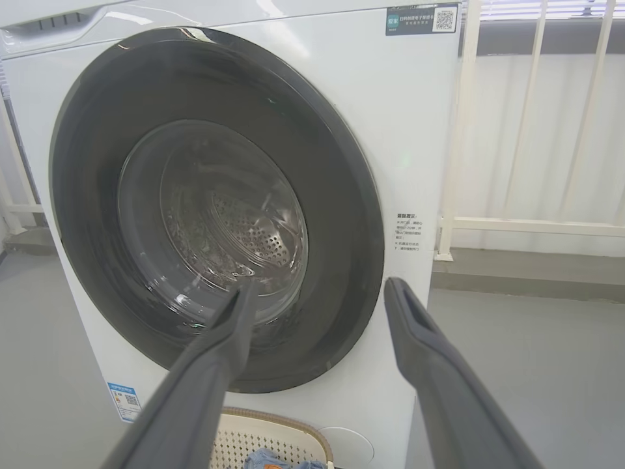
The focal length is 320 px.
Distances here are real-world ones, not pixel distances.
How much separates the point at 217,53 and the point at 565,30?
120.0 cm

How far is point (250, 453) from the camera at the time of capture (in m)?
0.54

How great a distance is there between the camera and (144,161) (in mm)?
448

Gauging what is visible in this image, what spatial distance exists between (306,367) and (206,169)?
0.989 feet

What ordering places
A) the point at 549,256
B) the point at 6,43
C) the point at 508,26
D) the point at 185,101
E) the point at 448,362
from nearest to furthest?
the point at 448,362 < the point at 185,101 < the point at 6,43 < the point at 508,26 < the point at 549,256

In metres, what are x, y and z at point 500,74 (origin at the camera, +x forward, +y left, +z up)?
(1.112, -0.630, 0.537)

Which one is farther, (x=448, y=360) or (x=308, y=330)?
(x=308, y=330)

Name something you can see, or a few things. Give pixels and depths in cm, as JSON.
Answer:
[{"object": "door", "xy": [345, 214], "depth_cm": 34.8}, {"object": "white railing", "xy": [578, 228], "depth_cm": 114.2}]

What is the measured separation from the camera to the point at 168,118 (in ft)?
1.29

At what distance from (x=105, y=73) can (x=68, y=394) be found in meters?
0.80

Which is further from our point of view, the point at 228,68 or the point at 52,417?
the point at 52,417

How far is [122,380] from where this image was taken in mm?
598

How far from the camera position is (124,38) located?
0.35 metres

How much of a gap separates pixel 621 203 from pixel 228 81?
1.35 metres

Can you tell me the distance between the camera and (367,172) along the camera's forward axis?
12.76 inches

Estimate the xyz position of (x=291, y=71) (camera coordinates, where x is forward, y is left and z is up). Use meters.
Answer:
(0.312, 0.020, 0.152)

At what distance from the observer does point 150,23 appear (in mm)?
375

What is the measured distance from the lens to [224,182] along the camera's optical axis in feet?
1.47
